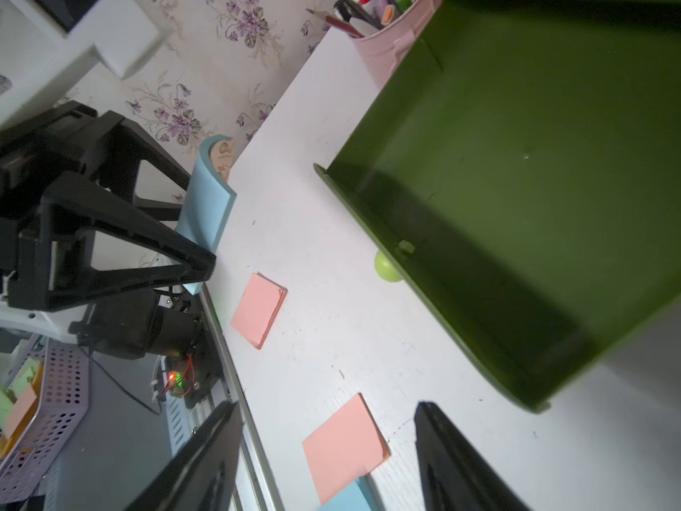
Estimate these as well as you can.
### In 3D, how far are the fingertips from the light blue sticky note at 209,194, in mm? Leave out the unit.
119

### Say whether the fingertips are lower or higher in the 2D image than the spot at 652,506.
Higher.

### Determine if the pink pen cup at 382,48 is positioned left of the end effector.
No.

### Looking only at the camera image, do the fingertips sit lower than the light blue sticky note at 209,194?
Yes.

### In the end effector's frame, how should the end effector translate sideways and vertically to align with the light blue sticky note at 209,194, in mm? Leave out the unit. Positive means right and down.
-63, -45

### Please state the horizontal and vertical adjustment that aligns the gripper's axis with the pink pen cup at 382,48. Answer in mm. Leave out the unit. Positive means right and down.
54, -128

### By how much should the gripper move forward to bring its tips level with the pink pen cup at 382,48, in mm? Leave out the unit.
255

